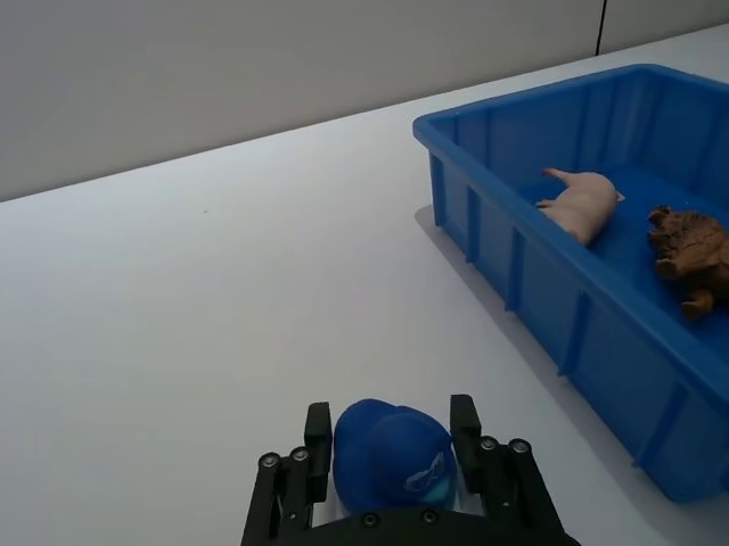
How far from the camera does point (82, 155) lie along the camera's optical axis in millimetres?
454

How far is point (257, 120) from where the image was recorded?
1.608 ft

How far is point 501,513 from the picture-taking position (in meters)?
0.129

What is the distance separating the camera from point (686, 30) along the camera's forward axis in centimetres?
58.9

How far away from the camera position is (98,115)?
1.442 feet

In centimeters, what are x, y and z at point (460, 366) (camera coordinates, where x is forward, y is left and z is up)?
(22.0, -4.6, -4.9)

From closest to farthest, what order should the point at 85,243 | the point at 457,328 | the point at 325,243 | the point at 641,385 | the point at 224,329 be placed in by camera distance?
1. the point at 641,385
2. the point at 457,328
3. the point at 224,329
4. the point at 325,243
5. the point at 85,243

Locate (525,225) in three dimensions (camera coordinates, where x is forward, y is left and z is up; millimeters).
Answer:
(183, -65, 17)

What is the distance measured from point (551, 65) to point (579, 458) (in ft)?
1.729

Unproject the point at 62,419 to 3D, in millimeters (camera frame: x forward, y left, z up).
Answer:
(223, 152, -77)

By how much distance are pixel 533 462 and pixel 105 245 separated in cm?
33.8

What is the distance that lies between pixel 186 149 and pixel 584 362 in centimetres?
44.4

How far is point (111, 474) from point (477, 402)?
16.7cm

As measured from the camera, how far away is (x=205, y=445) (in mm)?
204

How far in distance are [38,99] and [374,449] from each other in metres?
0.460

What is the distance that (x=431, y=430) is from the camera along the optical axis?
0.522 ft

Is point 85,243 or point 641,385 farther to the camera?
point 85,243

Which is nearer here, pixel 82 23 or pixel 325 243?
pixel 325 243

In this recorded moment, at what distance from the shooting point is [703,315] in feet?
0.704

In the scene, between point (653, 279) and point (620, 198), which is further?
point (620, 198)

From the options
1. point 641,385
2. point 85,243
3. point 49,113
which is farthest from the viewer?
point 49,113

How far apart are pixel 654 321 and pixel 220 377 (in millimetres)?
195

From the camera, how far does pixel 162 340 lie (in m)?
0.259
